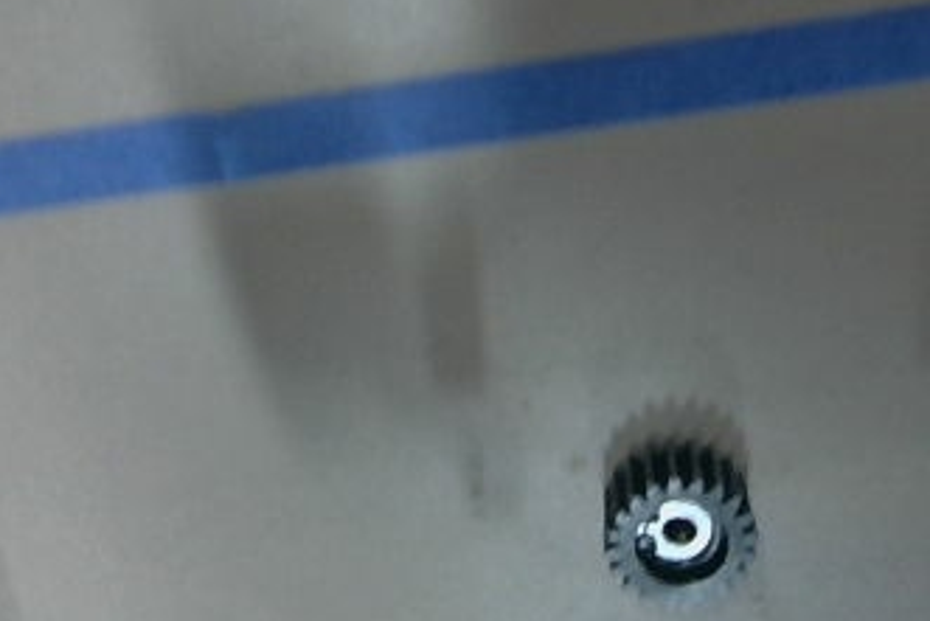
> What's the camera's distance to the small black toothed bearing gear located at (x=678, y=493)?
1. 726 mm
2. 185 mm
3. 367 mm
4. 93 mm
2
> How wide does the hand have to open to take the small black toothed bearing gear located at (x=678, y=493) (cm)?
2.1 cm
